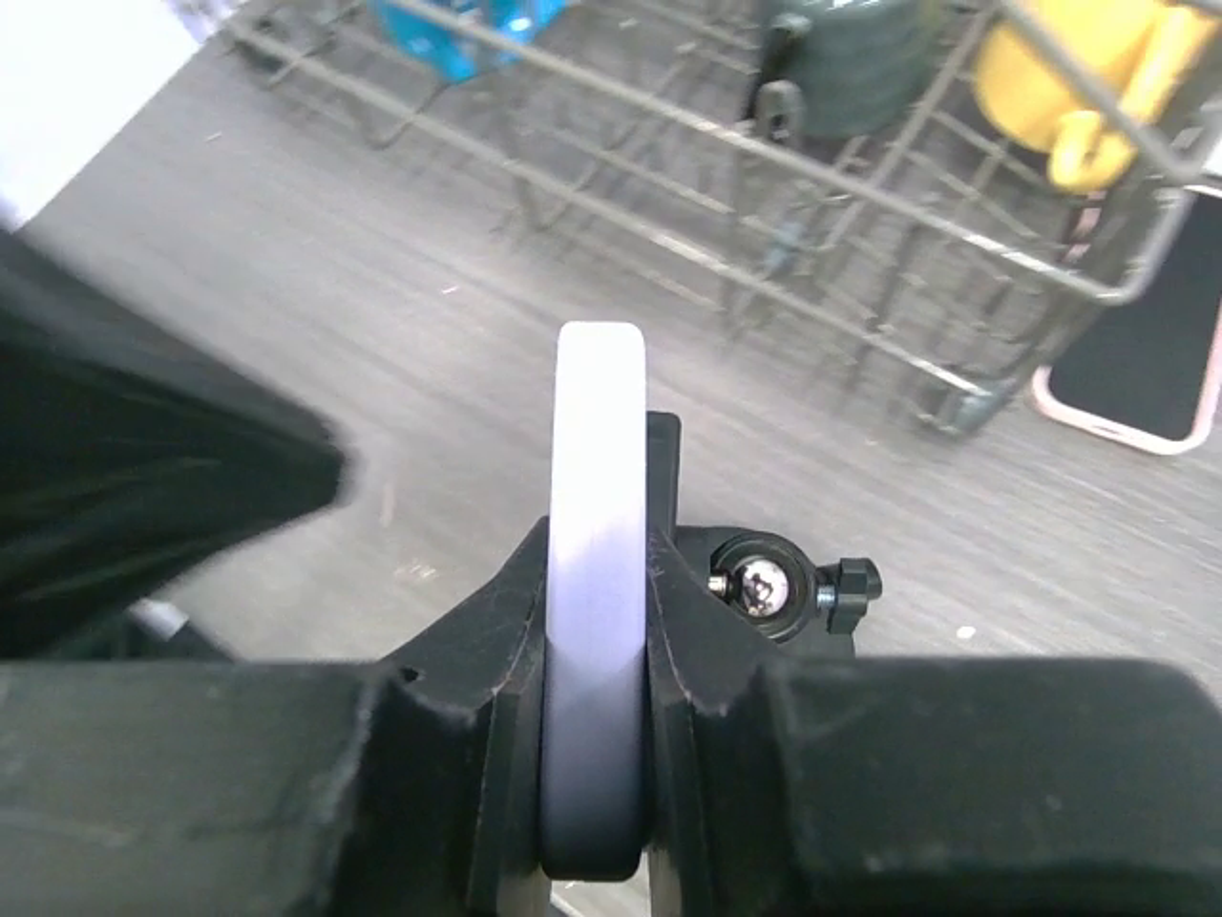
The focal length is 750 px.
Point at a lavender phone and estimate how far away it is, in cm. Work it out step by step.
Pixel: (598, 411)
Endpoints: (591, 877), (595, 323)
Span in pixels = sqrt((595 - 591)^2 + (877 - 323)^2) = 554 px
True span: about 6.9 cm
Depth = focal length * true span / span in pixels = 750 * 6.9 / 554 = 9.3 cm
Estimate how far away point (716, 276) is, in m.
0.403
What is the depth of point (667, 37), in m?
0.459
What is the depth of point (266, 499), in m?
0.139
